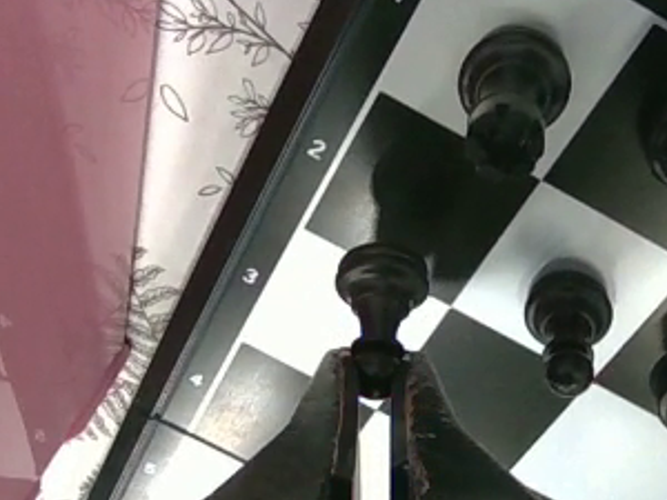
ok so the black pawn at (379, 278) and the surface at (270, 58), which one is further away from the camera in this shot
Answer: the surface at (270, 58)
